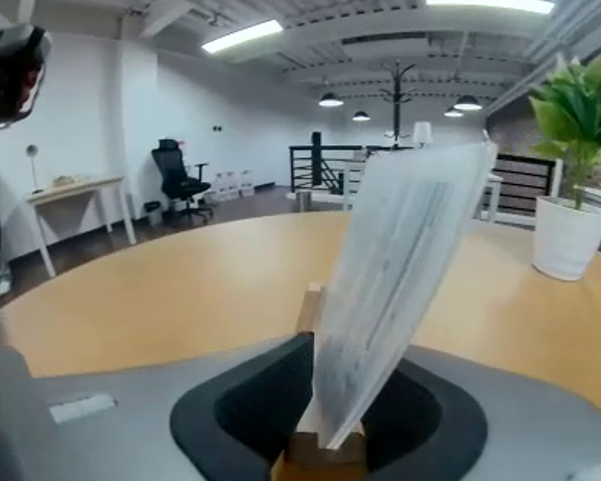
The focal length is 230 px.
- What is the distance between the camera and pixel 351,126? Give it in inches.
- 206.2 in.
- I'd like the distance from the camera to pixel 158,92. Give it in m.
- 3.217 m.
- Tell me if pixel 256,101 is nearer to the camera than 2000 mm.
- No.
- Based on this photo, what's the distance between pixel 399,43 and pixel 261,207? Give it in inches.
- 140.0 in.
